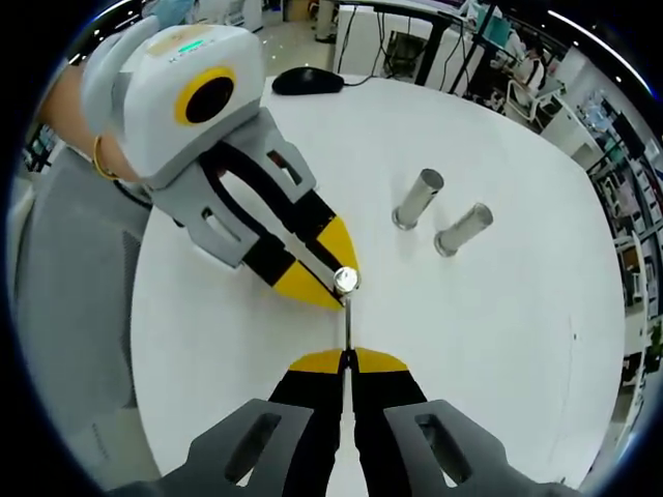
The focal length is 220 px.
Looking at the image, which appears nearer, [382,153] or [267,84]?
[382,153]

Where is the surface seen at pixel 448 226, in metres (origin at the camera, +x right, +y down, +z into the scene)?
(0.109, -0.027, 0.207)

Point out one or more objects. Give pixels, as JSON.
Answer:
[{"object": "thin wire cotter pin", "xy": [346, 324]}]

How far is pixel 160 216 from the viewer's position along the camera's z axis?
182mm

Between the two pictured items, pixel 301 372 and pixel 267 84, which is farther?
pixel 267 84

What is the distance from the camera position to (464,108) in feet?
1.023

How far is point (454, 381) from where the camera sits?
154 mm

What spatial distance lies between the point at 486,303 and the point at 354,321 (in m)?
0.135

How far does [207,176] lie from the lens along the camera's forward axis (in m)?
0.097

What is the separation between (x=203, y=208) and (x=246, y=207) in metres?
0.103

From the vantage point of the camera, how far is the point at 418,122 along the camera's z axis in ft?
0.872

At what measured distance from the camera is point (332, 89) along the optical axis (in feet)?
0.878

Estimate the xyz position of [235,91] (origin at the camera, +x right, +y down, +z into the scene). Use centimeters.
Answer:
(-4.5, -6.8, 6.5)

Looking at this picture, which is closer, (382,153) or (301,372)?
(301,372)

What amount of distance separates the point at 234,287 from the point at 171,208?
9.7 centimetres

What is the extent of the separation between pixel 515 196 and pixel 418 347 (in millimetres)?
263

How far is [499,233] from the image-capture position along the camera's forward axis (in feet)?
0.699

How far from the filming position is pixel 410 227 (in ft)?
0.649
